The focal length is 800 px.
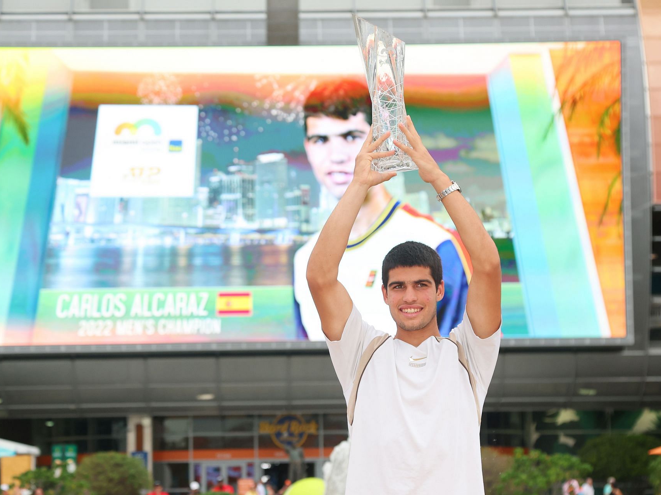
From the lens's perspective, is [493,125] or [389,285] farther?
[493,125]

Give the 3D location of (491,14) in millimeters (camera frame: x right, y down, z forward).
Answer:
(4094, -5934, 20533)

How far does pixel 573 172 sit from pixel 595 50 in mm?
2916

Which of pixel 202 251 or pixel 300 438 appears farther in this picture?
pixel 300 438

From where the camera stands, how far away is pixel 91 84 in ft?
61.6

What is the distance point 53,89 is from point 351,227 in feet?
58.8

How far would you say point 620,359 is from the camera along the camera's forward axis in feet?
64.0

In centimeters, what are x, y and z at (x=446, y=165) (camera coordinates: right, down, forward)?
(271, -192, 1877)

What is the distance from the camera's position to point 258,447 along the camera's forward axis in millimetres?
21579

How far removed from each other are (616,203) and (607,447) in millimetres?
5907

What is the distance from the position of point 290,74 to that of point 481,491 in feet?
56.6

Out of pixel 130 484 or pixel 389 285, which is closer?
pixel 389 285

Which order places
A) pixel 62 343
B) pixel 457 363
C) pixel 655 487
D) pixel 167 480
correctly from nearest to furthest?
pixel 457 363
pixel 655 487
pixel 62 343
pixel 167 480

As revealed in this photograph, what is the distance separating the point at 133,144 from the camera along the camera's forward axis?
1837 cm

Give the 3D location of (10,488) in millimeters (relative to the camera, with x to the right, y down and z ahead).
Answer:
(-6050, 4559, 15171)

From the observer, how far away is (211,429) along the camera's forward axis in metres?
21.7

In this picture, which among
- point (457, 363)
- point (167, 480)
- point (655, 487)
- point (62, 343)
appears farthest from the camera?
point (167, 480)

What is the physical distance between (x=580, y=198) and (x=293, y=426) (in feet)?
31.3

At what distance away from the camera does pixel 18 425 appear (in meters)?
21.7

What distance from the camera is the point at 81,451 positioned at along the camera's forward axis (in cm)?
2162

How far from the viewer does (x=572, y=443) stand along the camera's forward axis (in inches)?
861

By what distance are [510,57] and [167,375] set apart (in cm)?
1103

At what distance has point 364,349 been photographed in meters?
2.53
